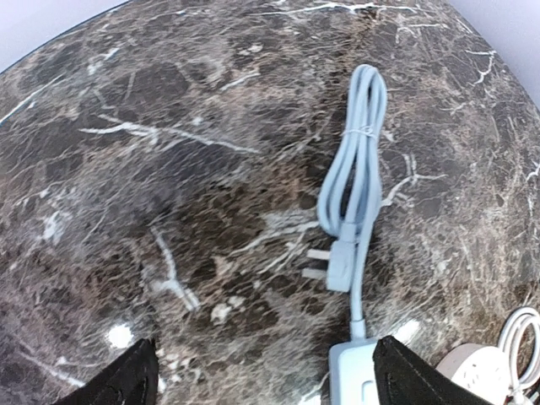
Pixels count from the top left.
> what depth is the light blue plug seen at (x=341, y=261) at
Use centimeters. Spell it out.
Nineteen centimetres.
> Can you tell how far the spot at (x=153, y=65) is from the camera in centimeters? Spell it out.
Twenty-six centimetres.
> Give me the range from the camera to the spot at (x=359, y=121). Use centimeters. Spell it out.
Twenty-three centimetres.
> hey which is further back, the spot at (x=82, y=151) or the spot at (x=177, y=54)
The spot at (x=177, y=54).
